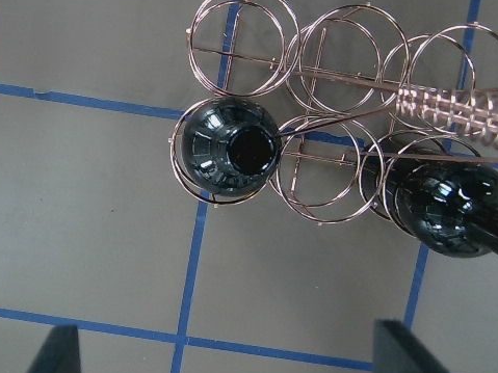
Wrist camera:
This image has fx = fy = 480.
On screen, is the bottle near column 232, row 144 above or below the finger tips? above
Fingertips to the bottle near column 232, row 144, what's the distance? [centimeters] 10.5 cm
